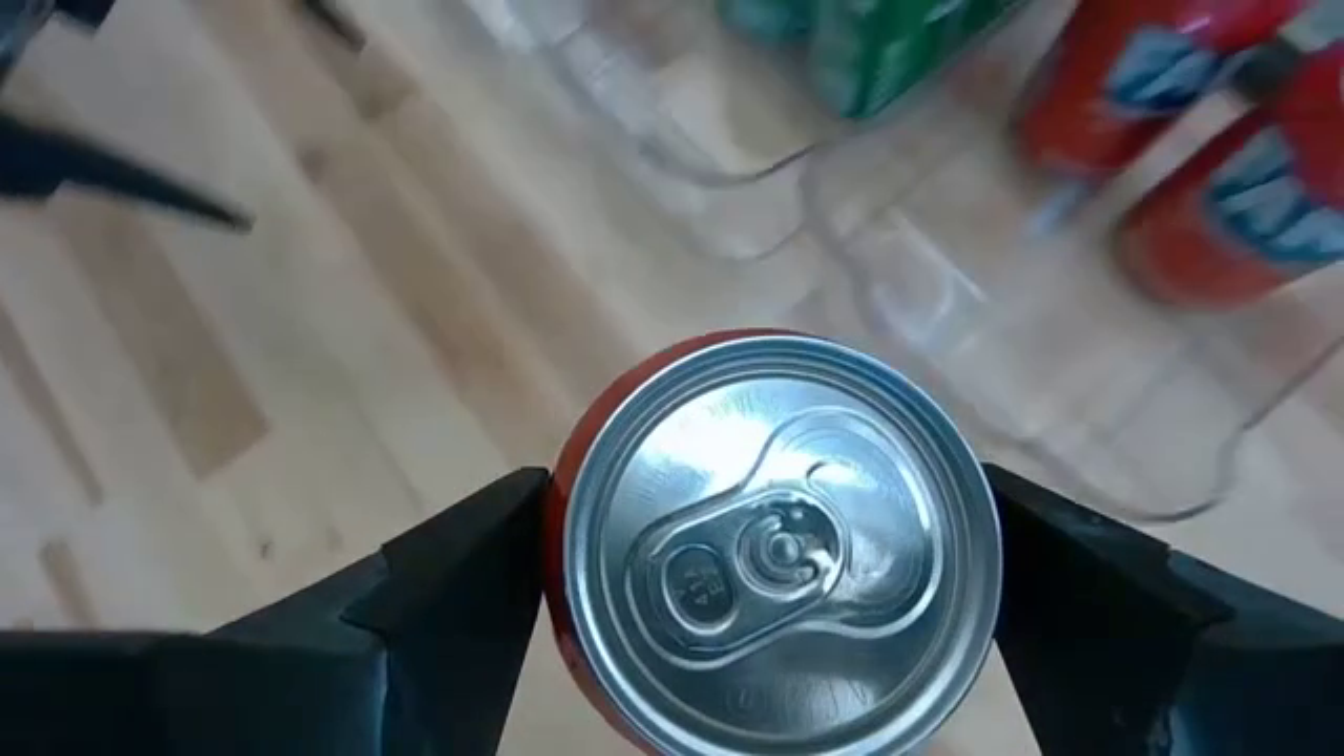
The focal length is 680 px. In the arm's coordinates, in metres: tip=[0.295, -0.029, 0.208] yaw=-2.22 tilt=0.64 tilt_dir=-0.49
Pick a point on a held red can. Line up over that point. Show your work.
Held red can: at (775, 551)
Going straight down, the gripper lands at: (749, 499)
Offset right in the picture ≈ 0.004 m
Offset up in the picture ≈ -0.008 m
Picture right, in the arm's axes = (cos(yaw), sin(yaw)) = (cos(-2.22), sin(-2.22)) = (-0.605, -0.797)
Picture up, in the arm's axes = (-sin(yaw), cos(yaw)) = (0.797, -0.605)
Move = offset right × picture right + offset up × picture up = 0.004 × (-0.605, -0.797) + (-0.008) × (0.797, -0.605) = (-0.009, 0.002) m
Goal = tip + move = (0.295, -0.029) + (-0.009, 0.002) = (0.286, -0.027) m
Length of the move = √((-0.009)² + 0.002²) = 0.009 m
Lined up before moving (within 0.02 m)? 0.009 < 0.02, so yes
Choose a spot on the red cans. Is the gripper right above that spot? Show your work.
Red cans: at (1256, 194)
Going straight down, the gripper lands at: (749, 499)
Offset right in the picture ≈ 0.175 m
Offset up in the picture ≈ 0.115 m
Picture right, in the arm's axes = (cos(yaw), sin(yaw)) = (cos(-2.22), sin(-2.22)) = (-0.605, -0.797)
Picture up, in the arm's axes = (-sin(yaw), cos(yaw)) = (0.797, -0.605)
Move = offset right × picture right + offset up × picture up = 0.175 × (-0.605, -0.797) + 0.115 × (0.797, -0.605) = (-0.014, -0.209) m
Goal = tip + move = (0.295, -0.029) + (-0.014, -0.209) = (0.281, -0.238) m
Length of the move = √((-0.014)² + (-0.209)²) = 0.209 m
Lined up (within 0.02 m)? 0.209 ≥ 0.02, so no
